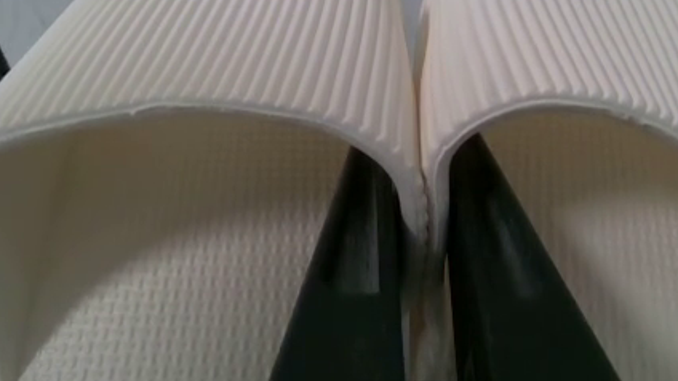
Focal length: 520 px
which nearer the spot at pixel (587, 4) or the spot at pixel (547, 359): the spot at pixel (547, 359)
true distance the spot at pixel (523, 0) to the spot at pixel (406, 207): 0.055 m
the spot at pixel (445, 207) z distance from camera: 0.090 m
